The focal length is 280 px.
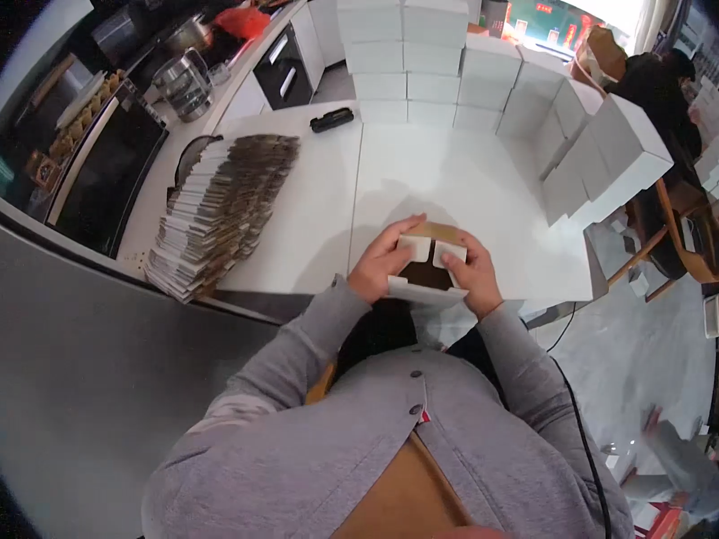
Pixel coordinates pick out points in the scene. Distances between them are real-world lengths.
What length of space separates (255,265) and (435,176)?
43.9cm

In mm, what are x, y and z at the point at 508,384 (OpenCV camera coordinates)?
(240, 187, 371)

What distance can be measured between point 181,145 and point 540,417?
1133 mm

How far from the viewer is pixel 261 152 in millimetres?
492

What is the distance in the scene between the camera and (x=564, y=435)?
27.0cm

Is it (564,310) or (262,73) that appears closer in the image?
(564,310)

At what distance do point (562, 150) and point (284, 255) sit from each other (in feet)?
2.023

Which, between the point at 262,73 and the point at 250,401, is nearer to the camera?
the point at 250,401

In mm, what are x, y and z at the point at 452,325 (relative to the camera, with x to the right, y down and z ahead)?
(465, 279, 1303)

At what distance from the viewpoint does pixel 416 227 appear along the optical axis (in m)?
0.435

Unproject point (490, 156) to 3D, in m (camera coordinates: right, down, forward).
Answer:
(0.305, -0.268, 0.556)

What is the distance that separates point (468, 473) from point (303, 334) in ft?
0.985

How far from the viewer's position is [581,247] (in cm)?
47.1

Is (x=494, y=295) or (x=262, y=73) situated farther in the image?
(x=262, y=73)

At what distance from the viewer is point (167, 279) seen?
434 mm

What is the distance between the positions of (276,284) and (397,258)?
265 mm

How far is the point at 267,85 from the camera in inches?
43.31

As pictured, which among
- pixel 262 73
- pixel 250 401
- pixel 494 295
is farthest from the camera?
pixel 262 73

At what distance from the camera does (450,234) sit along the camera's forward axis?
42.8 cm

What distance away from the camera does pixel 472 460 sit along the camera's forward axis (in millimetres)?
208

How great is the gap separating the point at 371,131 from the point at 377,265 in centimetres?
38.9

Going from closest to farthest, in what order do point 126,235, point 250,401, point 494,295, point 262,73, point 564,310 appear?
point 250,401 < point 494,295 < point 126,235 < point 564,310 < point 262,73

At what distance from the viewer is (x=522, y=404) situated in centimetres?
34.4
